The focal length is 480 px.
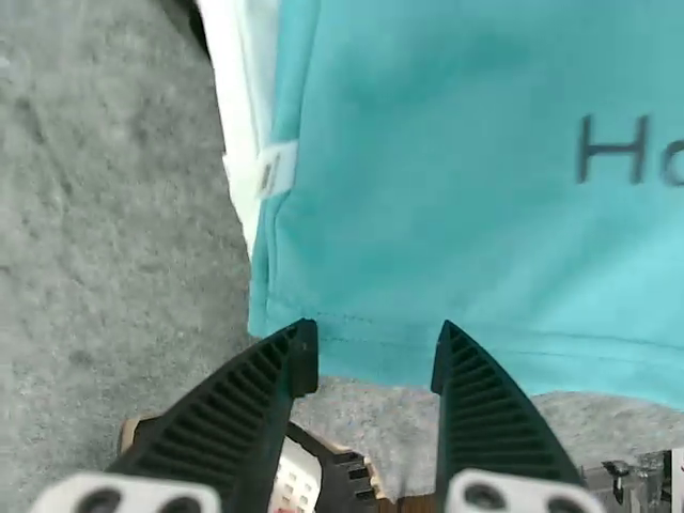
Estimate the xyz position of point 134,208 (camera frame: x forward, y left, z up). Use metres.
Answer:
(0.217, 0.098, 0.022)

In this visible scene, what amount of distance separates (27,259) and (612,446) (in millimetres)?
316

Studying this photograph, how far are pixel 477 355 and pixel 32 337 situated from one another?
229mm

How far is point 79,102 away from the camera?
0.659ft

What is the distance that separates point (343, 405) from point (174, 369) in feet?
0.294

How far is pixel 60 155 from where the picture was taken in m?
0.209

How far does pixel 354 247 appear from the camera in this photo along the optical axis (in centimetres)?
15.6

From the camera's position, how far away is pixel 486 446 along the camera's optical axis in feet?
0.287

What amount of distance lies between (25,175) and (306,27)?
0.503ft

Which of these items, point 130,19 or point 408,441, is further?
point 408,441

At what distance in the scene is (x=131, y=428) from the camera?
0.263 meters

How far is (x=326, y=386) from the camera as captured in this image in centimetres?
25.2

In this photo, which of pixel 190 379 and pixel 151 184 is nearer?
pixel 151 184

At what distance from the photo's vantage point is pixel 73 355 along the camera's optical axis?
245mm

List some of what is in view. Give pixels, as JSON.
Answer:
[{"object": "teal shirt", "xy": [449, 159]}]

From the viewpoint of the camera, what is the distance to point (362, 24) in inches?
5.23

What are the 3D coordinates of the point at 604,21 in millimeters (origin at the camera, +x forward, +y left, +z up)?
(138, -72, 67)

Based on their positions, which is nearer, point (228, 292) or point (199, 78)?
point (199, 78)
